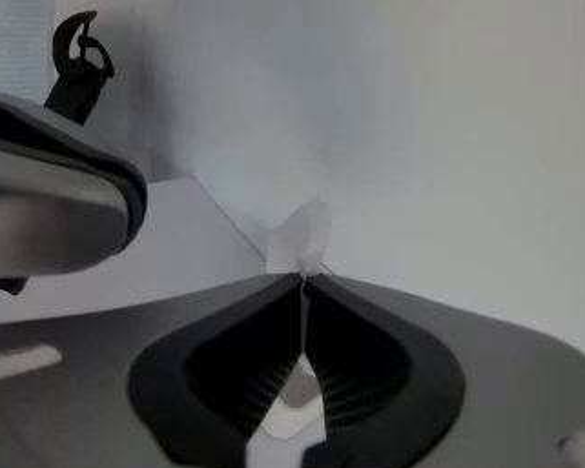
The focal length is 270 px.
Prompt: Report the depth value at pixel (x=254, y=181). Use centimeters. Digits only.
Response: 35

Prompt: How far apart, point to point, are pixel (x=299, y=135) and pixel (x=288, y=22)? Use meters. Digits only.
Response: 0.12

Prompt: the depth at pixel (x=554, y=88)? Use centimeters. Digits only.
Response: 10

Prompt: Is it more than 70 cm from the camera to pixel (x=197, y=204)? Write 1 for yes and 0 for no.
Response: 0

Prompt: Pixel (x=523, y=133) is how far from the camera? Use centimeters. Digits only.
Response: 13

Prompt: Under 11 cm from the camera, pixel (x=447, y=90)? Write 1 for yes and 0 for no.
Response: 0

